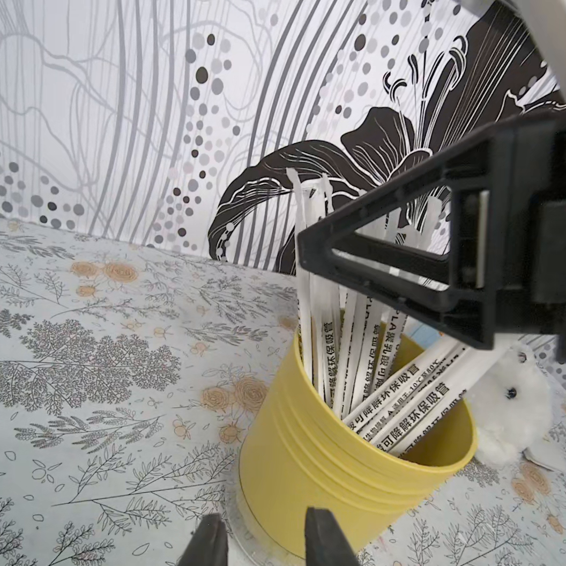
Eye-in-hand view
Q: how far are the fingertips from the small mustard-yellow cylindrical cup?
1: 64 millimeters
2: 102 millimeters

2

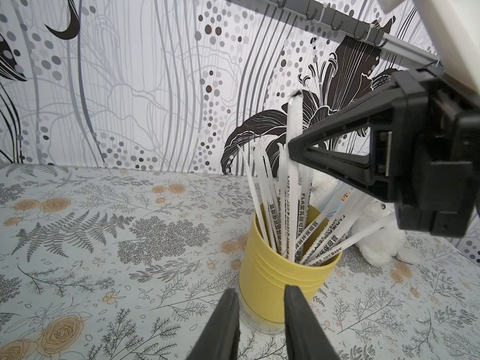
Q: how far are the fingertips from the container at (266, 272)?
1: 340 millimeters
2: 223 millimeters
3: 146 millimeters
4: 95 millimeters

3

